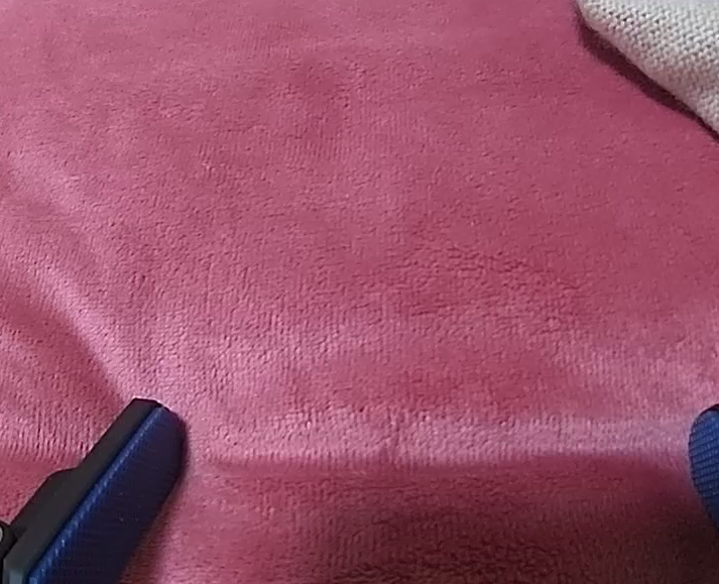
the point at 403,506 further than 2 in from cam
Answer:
Yes.
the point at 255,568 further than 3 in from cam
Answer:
Yes.
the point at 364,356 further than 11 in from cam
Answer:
No.
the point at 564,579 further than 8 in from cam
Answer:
No.
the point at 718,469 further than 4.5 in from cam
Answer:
No.
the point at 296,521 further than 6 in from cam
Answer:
No.
